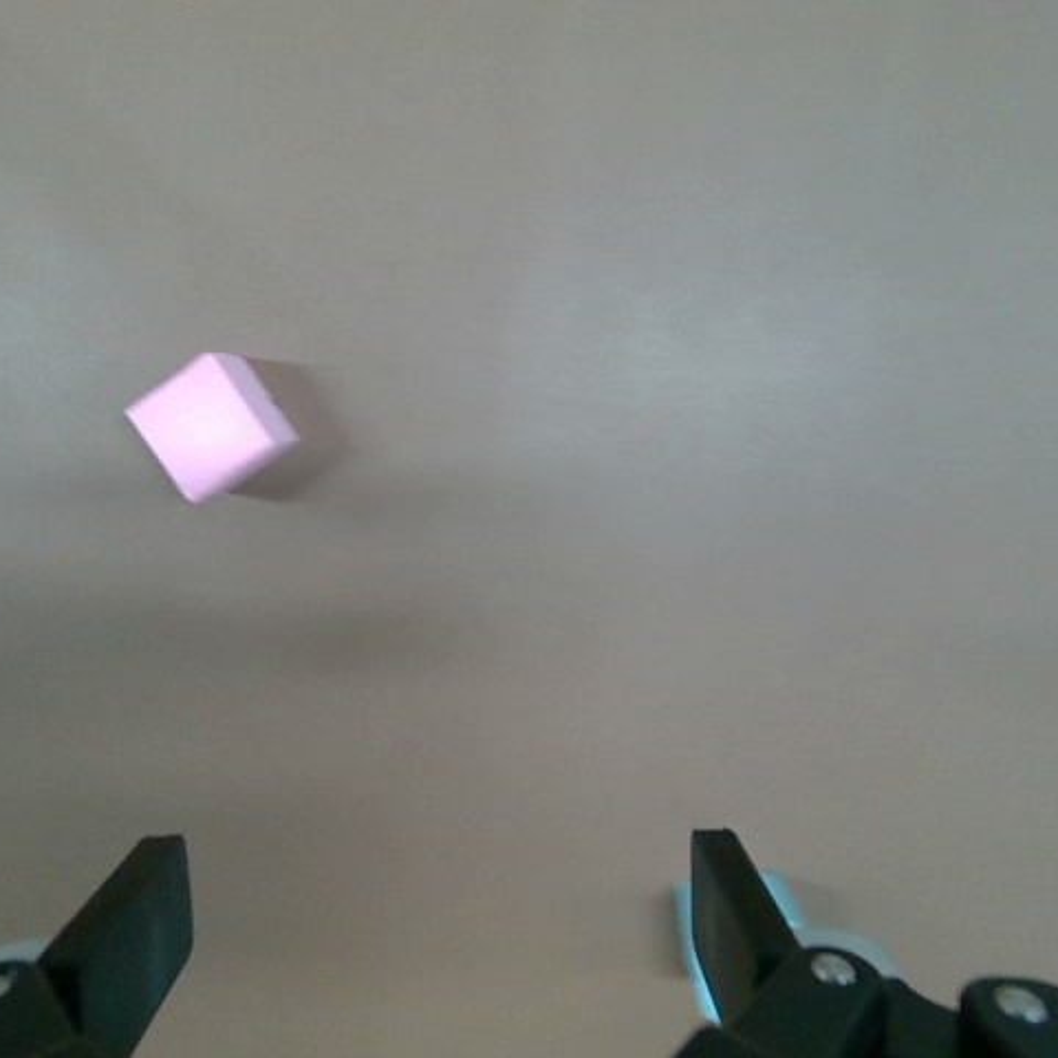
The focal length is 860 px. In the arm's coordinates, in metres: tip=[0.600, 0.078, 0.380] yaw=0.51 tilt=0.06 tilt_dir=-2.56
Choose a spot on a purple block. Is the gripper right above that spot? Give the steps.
Purple block: pixel (212, 424)
Where the gripper would land: (511, 555)
Offset right in the image ≈ -0.163 m
Offset up in the image ≈ 0.084 m
Image right, in the arm's axes = (cos(yaw), sin(yaw)) = (cos(0.51), sin(0.51)) = (0.873, 0.488)
Image up, in the arm's axes = (-sin(yaw), cos(yaw)) = (-0.488, 0.873)
Move = offset right * image right + offset up * image up = -0.163 * (0.873, 0.488) + 0.084 * (-0.488, 0.873) = (-0.183, -0.006) m
Goal = tip + move = (0.600, 0.078) + (-0.183, -0.006) = (0.417, 0.072) m
Distance to move = sqrt((-0.183)^2 + (-0.006)^2) = 0.183 m
Lined up (within 0.02 m)? 0.183 >= 0.02, so no
